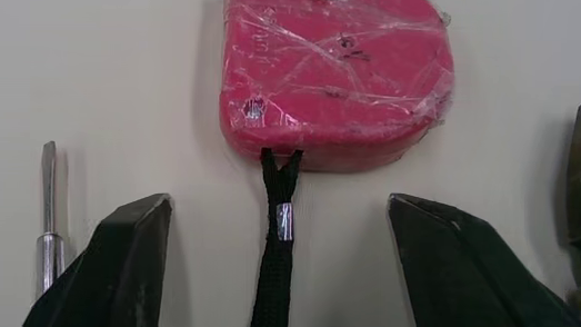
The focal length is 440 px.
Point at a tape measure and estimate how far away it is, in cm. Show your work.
Pixel: (331, 54)
Edges: (223, 59), (452, 68)
Size in pixels = √((452 − 223)² + (68 − 59)²) = 229 px
True size ≈ 5.5 cm
Distance from the camera = focal length × true size ÷ size in pixels = 440 × 5.5 ÷ 229 = 10.6 cm
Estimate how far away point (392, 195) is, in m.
0.104
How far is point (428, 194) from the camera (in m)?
0.107
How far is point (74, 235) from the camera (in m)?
0.097
